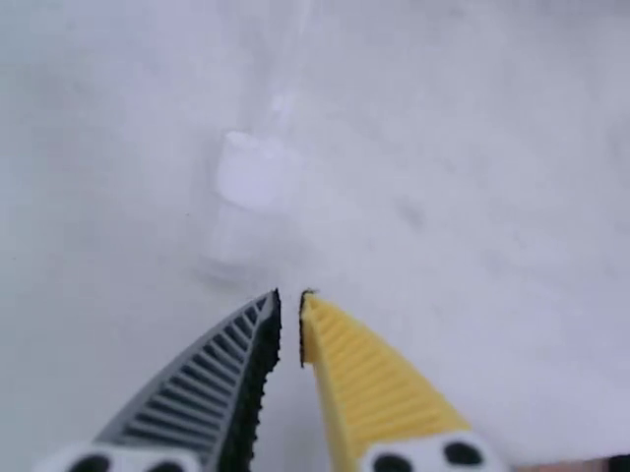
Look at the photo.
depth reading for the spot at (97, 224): 17.3 centimeters.
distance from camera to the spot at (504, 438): 16.1 centimeters.
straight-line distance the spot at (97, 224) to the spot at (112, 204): 1.1 centimeters.
